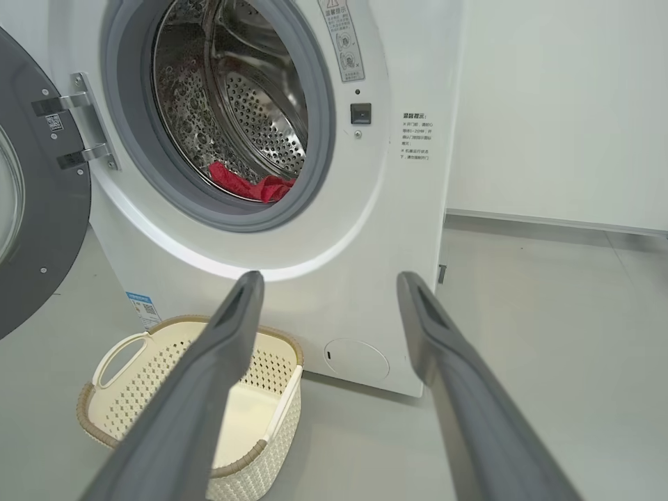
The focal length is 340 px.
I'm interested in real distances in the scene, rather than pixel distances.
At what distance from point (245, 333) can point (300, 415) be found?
505mm

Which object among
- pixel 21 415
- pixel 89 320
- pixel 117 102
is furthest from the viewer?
pixel 89 320

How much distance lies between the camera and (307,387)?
0.57 meters

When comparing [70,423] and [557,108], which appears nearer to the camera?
[70,423]

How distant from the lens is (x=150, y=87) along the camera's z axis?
0.46 metres

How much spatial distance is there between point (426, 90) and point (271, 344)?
39.2 cm

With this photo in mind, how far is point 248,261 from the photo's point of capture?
0.49m

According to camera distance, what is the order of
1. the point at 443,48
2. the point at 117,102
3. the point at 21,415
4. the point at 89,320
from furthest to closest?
the point at 89,320
the point at 21,415
the point at 117,102
the point at 443,48

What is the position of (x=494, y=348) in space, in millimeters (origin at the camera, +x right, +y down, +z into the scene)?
(283, 174, 623)

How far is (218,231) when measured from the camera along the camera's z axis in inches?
19.03

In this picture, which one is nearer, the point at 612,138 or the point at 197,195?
the point at 197,195

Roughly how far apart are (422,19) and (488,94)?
591 mm

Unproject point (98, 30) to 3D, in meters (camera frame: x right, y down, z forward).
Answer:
(-0.267, -0.250, 0.365)

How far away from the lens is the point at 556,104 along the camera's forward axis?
73.8cm

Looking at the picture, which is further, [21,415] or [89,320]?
[89,320]

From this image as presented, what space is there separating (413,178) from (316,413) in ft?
1.27

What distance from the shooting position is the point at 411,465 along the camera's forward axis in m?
0.46

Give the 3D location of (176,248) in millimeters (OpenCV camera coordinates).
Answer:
(-243, -3, 514)

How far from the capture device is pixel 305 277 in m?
0.45

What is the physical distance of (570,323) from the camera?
66.7cm

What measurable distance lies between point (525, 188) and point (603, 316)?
0.34m

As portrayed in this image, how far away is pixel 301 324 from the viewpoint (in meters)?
0.51

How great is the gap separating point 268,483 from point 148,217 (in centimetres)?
40.4
